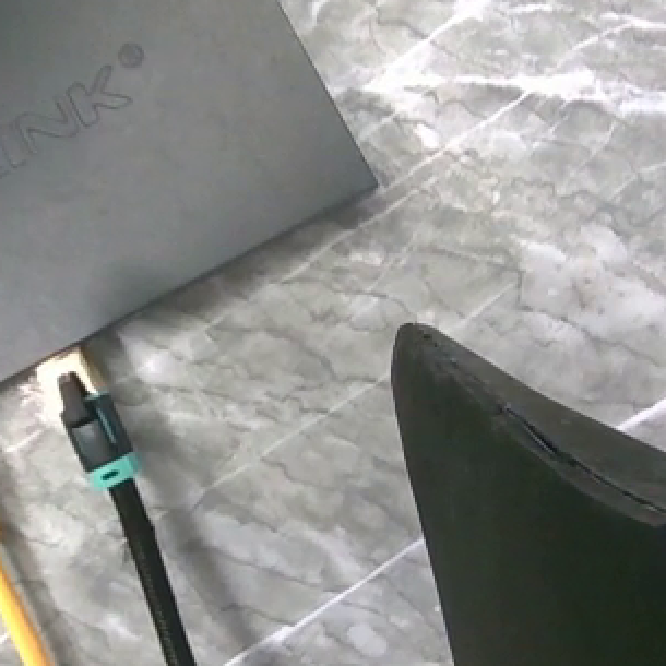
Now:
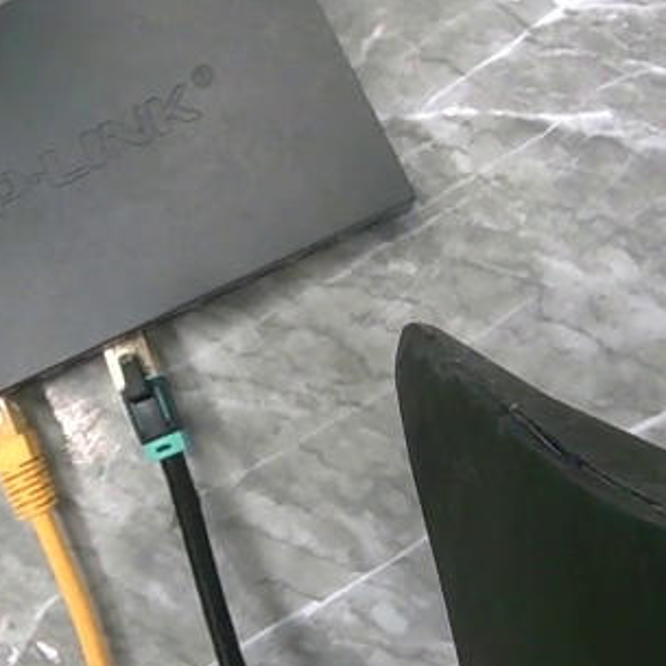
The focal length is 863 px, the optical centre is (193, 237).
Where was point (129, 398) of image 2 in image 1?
[70, 422]
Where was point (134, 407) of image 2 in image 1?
[75, 431]
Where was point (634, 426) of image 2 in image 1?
[625, 422]
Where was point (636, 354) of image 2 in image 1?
[625, 342]
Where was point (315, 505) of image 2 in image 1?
[281, 523]
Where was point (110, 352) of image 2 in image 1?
[46, 372]
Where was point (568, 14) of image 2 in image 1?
out of view
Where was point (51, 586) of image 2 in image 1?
out of view
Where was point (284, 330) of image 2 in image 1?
[240, 334]
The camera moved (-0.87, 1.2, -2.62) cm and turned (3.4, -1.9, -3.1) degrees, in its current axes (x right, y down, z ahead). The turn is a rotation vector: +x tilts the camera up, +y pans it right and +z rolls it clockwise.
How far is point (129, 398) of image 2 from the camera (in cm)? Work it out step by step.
Match in image 1: (70, 422)
Lens distortion: small
With the camera's turn undone = (70, 422) rotated by (-3.4, 1.9, 3.1) degrees = (86, 469)
Disparity in y = 469 - 398 = 71 px
Pixels from centre = 469 - 237 = 232 px
Depth = (focal length * move down - pixels from centre * move ahead) / disparity = (863 * 1.2 - 232 * (-2.62)) / 71 = (1035.6 - (-607.84)) / 71 = 1643.44 / 71 = 23.1 cm
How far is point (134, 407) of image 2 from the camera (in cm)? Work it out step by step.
Match in image 1: (75, 431)
Lens distortion: small
With the camera's turn undone = (75, 431) rotated by (-3.4, 1.9, 3.1) degrees = (91, 479)
Disparity in y = 479 - 407 = 72 px
Pixels from centre = 479 - 237 = 242 px
Depth = (focal length * move down - pixels from centre * move ahead) / disparity = (863 * 1.2 - 242 * (-2.62)) / 72 = (1035.6 - (-634.04)) / 72 = 1669.64 / 72 = 23.2 cm
